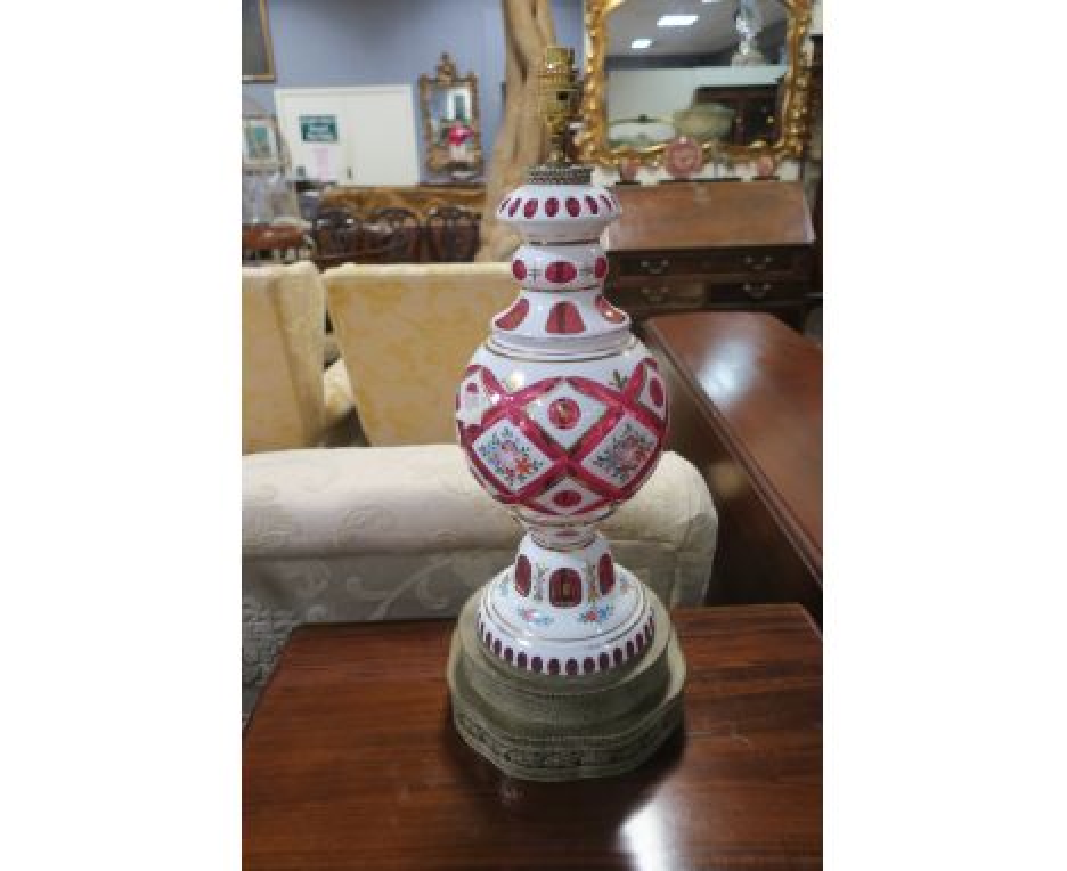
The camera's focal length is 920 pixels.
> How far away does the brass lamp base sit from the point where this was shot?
75.2 cm
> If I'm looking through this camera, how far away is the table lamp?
69.8 cm
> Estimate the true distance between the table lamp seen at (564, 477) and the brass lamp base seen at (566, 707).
19.9 cm
